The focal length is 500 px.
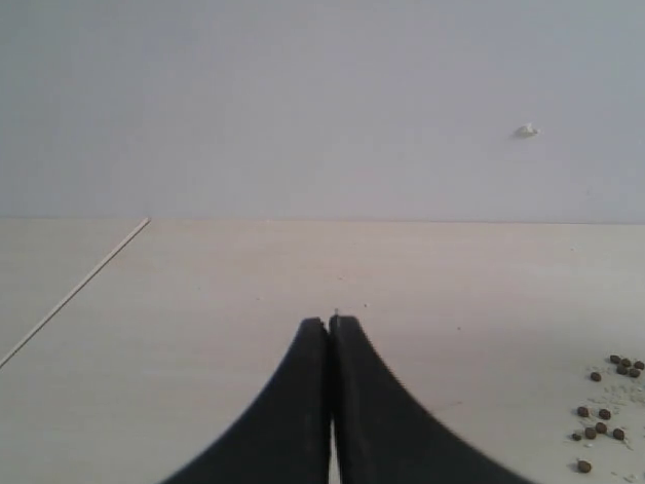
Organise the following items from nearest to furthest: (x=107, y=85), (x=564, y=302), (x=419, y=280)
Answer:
1. (x=564, y=302)
2. (x=419, y=280)
3. (x=107, y=85)

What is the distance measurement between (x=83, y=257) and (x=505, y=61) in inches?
22.57

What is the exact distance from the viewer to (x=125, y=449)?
0.379 meters

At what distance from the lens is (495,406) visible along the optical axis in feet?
1.300

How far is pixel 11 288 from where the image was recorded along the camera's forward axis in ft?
1.975

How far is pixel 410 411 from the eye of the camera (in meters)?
0.078

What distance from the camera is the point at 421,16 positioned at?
0.558 m

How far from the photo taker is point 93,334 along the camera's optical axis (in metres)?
0.511

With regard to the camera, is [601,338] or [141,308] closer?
[601,338]

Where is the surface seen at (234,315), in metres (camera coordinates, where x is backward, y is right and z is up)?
(-0.525, -0.091, -0.076)

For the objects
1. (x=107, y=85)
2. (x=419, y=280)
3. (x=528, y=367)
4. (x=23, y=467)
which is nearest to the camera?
(x=23, y=467)

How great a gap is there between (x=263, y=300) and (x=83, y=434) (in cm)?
21.0

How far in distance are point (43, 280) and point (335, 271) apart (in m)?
0.351

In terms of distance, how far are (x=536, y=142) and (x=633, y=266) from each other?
0.177 meters

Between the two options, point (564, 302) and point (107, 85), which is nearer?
point (564, 302)

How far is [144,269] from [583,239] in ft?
1.779

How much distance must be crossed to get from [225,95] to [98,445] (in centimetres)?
42.6

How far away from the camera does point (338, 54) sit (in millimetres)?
593

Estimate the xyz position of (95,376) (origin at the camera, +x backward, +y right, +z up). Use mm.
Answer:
(-454, -200, -118)

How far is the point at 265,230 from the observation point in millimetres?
708

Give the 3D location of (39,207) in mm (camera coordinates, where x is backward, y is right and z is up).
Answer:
(-783, -435, 54)

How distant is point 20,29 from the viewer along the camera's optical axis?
63.2 centimetres

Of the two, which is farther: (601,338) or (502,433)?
(601,338)
